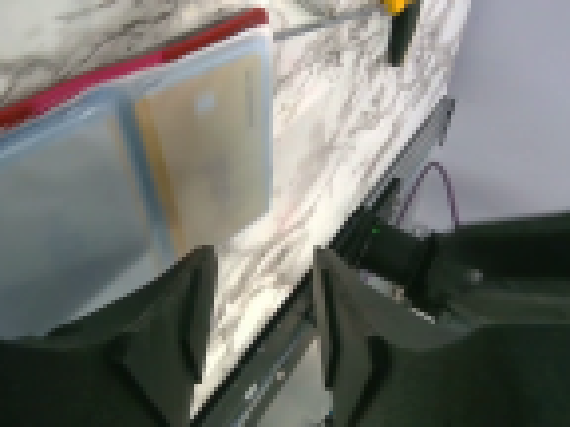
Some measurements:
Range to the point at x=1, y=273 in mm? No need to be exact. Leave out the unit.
103
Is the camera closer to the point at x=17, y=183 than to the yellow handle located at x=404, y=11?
yes
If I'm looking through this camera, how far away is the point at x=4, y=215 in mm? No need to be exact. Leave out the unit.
98
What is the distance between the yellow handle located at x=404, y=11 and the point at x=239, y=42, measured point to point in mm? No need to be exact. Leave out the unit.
195
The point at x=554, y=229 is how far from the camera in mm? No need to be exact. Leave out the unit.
147
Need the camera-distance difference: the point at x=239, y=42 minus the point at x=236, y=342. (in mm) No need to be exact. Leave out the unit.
-143
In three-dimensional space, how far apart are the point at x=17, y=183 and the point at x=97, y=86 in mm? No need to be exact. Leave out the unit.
36
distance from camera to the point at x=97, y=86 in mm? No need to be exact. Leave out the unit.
115
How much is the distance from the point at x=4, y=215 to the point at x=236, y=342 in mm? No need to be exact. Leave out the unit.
215
